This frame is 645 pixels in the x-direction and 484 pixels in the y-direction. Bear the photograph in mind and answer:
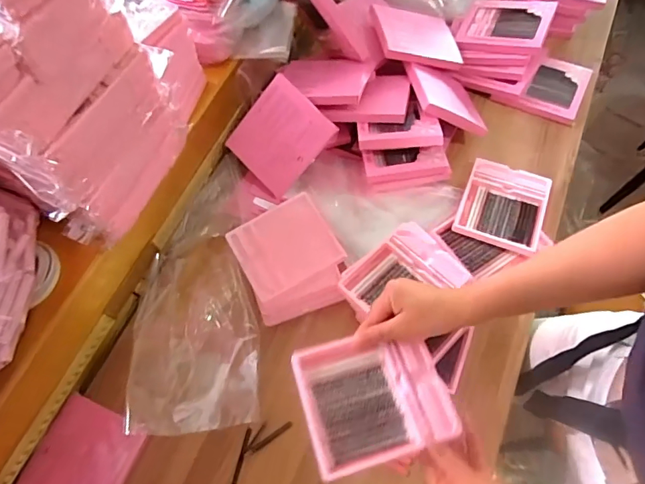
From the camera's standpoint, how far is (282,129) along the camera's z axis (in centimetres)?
75.4

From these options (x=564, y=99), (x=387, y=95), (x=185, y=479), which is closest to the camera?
(x=185, y=479)

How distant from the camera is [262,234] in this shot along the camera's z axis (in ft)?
2.414

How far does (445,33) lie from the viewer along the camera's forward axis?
0.910m

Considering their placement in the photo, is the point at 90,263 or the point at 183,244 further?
the point at 183,244

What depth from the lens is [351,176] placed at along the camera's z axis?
0.820 m

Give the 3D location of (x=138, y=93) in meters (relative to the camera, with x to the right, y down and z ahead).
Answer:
(-0.221, -0.178, 0.540)

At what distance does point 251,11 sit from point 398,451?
27.98 inches

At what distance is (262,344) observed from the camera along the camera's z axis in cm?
71.9

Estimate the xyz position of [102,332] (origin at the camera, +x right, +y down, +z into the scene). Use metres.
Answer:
(-0.340, 0.139, 0.694)

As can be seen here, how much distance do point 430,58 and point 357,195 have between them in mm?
304

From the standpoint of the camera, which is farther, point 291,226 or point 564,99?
point 564,99

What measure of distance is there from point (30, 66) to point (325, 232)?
1.473 ft

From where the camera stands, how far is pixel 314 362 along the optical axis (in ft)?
1.700

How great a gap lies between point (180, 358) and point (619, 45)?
7.778 ft

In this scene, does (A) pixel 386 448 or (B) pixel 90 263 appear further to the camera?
(B) pixel 90 263

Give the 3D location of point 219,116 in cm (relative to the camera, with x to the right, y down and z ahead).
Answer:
(-18.3, -22.1, 79.6)

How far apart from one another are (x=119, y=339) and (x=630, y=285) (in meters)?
0.718

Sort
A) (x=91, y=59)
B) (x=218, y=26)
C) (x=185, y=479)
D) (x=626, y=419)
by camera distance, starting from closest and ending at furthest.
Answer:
(x=626, y=419) < (x=91, y=59) < (x=185, y=479) < (x=218, y=26)

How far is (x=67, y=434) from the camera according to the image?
669 millimetres

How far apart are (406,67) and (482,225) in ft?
1.075

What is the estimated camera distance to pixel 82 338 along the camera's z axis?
2.193 feet

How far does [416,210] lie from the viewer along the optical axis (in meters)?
0.810
